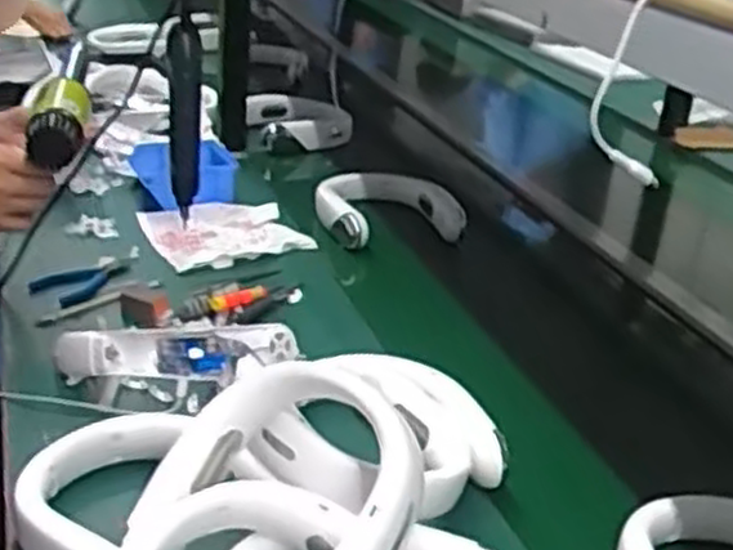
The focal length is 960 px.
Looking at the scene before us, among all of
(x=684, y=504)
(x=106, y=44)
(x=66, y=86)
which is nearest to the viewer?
(x=684, y=504)

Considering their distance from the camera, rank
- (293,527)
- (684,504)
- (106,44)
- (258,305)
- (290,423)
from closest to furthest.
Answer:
(293,527) → (290,423) → (684,504) → (258,305) → (106,44)

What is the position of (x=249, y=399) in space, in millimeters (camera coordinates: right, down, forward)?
(-89, 95, 733)

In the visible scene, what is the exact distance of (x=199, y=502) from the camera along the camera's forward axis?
666 millimetres

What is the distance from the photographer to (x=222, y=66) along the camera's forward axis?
2.112 meters

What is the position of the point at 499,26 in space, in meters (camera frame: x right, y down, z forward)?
(0.372, -0.698, 2.711)

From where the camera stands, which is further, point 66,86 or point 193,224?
point 193,224

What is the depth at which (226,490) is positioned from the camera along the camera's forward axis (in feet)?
2.243

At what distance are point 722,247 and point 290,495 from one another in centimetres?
179.4

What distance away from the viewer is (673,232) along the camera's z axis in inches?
86.97

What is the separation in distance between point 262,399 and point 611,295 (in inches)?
65.32

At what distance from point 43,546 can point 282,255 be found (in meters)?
0.625

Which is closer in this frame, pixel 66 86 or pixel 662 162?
pixel 66 86

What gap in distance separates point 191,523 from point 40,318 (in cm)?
47.0

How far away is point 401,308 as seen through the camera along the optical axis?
133.7cm

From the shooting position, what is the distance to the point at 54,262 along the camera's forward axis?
3.618 feet

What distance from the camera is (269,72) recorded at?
2.097 m

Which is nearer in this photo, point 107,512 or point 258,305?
point 107,512

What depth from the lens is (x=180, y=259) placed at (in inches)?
47.30

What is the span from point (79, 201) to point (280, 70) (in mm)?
920

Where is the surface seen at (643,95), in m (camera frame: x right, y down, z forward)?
(0.637, -0.412, 2.221)

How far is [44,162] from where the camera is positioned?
0.950 metres

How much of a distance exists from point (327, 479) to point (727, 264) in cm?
178.3
